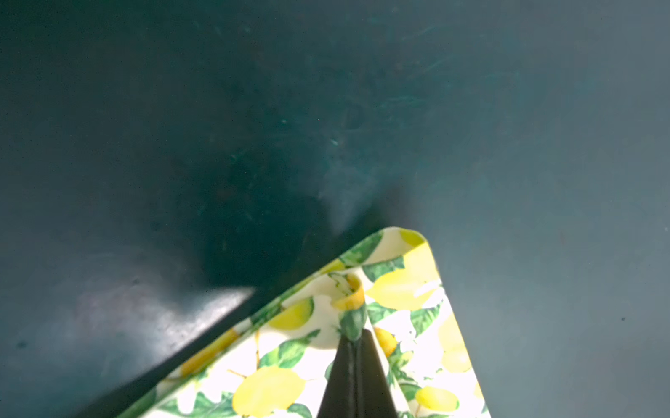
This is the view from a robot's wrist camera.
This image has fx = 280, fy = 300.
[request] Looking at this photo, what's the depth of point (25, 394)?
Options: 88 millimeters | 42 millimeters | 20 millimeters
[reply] 88 millimeters
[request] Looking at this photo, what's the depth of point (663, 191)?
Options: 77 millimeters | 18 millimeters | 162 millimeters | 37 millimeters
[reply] 162 millimeters
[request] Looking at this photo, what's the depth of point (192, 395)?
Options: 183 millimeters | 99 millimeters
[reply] 99 millimeters
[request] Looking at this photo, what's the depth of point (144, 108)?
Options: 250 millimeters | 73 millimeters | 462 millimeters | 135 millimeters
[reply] 73 millimeters
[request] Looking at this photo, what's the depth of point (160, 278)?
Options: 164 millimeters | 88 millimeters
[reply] 88 millimeters
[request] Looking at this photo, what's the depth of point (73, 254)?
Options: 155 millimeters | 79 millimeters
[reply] 79 millimeters
